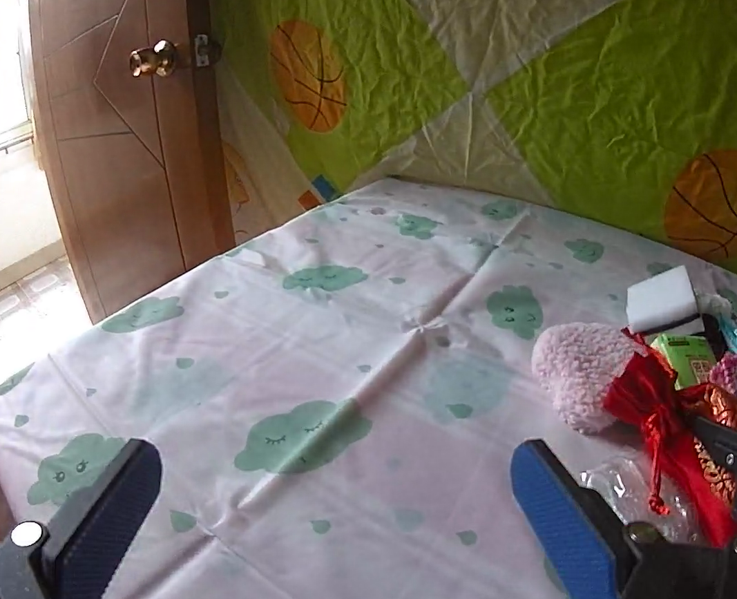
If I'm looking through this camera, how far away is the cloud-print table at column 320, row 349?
approx. 264 mm
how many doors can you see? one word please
one
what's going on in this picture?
a gripper is held over a surface covered in a pale cloud-patterned sheet, with a pile of small items on the right and a wooden door standing open at the back left.
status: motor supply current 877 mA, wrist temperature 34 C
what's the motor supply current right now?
877 mA
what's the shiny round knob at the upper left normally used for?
opening and closing the door
